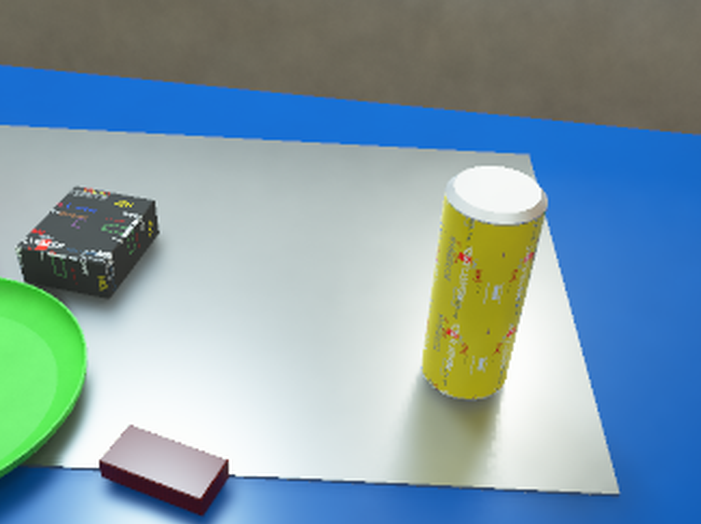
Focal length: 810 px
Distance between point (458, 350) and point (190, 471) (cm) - 16.1 centimetres
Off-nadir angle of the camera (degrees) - 53°
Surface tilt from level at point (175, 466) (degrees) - 0°
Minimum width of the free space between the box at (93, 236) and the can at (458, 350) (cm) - 21.2 centimetres
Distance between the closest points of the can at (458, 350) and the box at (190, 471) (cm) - 13.3 centimetres
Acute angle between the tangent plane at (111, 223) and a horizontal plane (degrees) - 0°
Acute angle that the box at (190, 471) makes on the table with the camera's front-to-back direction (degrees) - 69°
